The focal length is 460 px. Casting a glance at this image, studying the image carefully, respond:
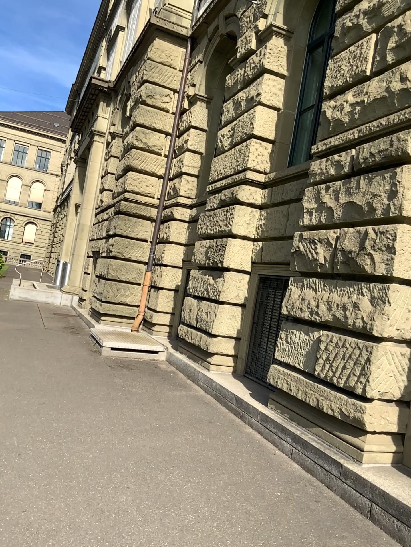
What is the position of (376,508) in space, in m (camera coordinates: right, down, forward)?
(1.25, 1.75, 3.31)

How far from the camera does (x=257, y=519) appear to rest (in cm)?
312

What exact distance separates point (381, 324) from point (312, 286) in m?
1.01

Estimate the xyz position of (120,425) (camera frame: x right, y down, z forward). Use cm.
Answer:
(-83, 155, 449)

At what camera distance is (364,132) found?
448 cm

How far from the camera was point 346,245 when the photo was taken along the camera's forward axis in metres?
4.30

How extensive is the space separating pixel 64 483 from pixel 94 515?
45 centimetres

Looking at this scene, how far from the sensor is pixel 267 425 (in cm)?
483

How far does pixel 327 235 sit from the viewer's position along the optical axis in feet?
15.1

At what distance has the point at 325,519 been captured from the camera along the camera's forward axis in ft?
10.7

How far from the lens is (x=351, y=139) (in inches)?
184

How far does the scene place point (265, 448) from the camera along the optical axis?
14.8 ft

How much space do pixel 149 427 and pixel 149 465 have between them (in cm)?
87

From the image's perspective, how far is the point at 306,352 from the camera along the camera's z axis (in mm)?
4621

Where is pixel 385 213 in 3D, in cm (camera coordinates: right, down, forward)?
(156, -47, 395)

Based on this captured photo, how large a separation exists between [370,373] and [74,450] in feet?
8.32
